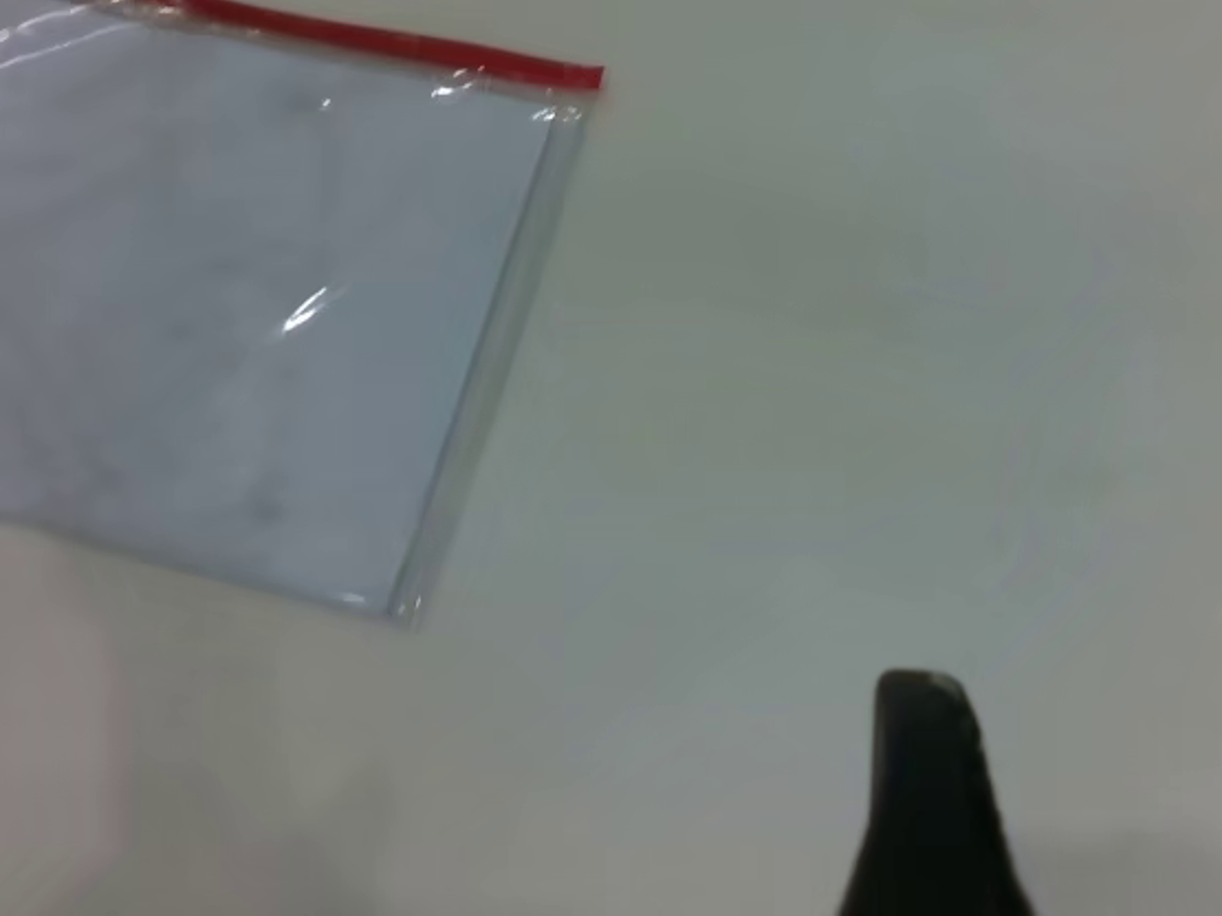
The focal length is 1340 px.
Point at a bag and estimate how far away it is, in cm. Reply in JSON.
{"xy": [243, 300], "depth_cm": 54.8}
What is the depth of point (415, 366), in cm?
53.1
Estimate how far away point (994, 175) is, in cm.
53.5
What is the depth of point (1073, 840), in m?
0.45
